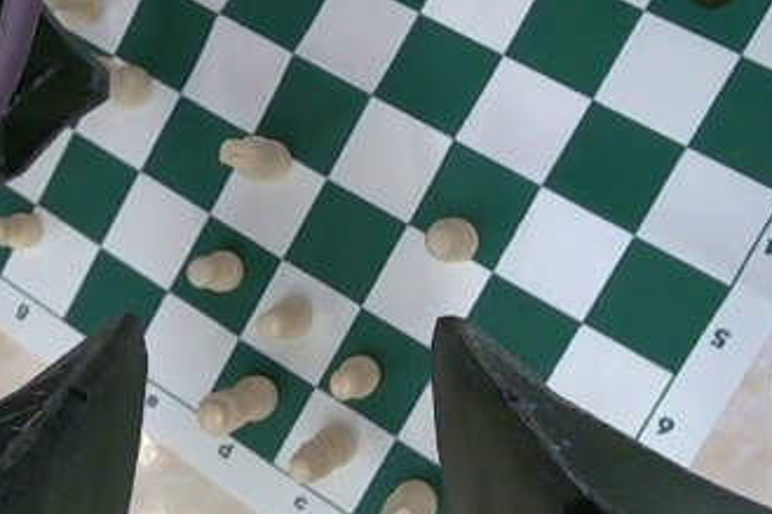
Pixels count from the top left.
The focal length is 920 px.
Turning the photo upside down by spinning it 180 degrees, on which side would the smooth cream-white pawn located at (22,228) appear, left or right?
[A] right
[B] left
[A]
Of the left or right border of the picture, which does the board located at (648,156) sit away from?
[A] right
[B] left
[B]
